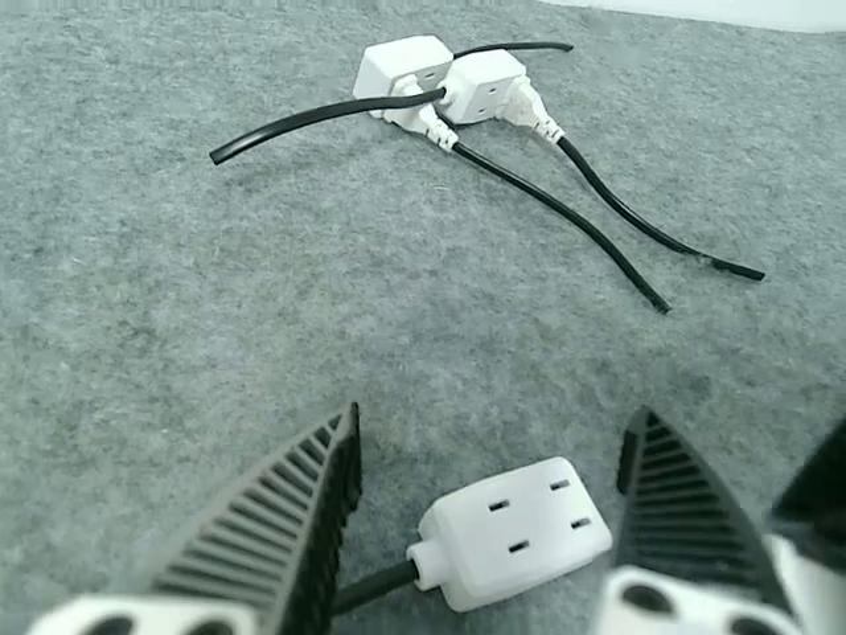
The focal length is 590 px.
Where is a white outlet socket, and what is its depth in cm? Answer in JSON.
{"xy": [516, 533], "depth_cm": 16.6}
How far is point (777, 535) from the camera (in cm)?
11.3
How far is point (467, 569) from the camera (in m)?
0.158
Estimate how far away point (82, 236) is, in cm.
21.4
